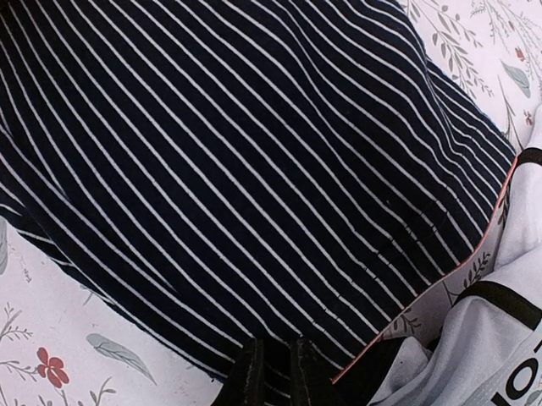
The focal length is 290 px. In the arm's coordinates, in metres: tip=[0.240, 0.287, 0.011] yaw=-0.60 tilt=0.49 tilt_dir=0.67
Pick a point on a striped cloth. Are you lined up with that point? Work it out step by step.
Striped cloth: pixel (262, 168)
Going straight down, the gripper lands at: (275, 346)
Offset right in the picture ≈ -0.003 m
Offset up in the picture ≈ 0.063 m
Picture right, in the arm's axes = (cos(yaw), sin(yaw)) = (cos(-0.60), sin(-0.60)) = (0.825, -0.565)
Picture up, in the arm's axes = (-sin(yaw), cos(yaw)) = (0.565, 0.825)
Move = offset right × picture right + offset up × picture up = -0.003 × (0.825, -0.565) + 0.063 × (0.565, 0.825) = (0.033, 0.054) m
New position = tip + move = (0.240, 0.287) + (0.033, 0.054) = (0.273, 0.341) m
Length of the move = √(0.033² + 0.054²) = 0.063 m
Lined up (within 0.02 m)? 0.063 ≥ 0.02, so no
